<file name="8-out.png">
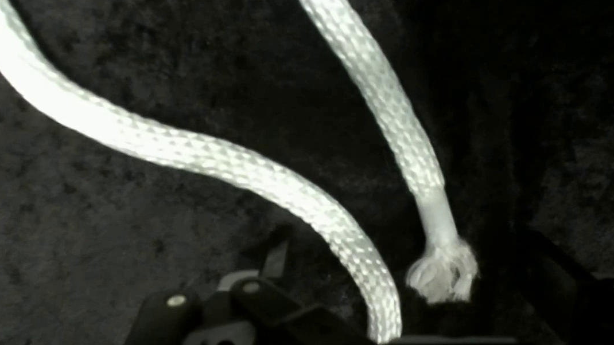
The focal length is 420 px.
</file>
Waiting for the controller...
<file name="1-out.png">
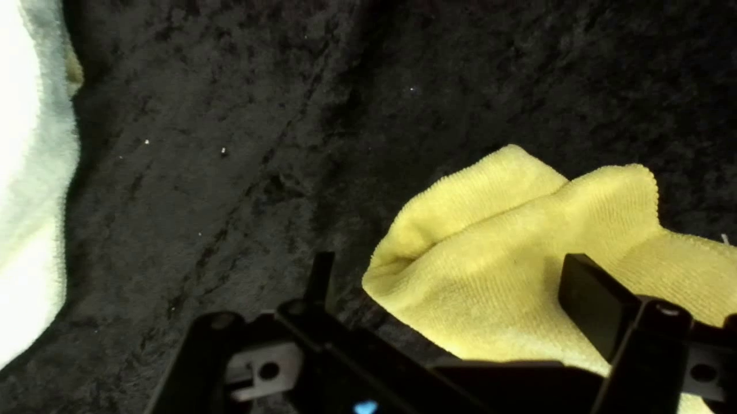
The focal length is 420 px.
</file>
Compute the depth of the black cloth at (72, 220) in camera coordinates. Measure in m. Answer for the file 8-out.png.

0.166m

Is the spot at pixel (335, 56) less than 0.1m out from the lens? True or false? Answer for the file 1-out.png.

False

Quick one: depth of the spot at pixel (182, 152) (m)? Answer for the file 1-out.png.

0.216m

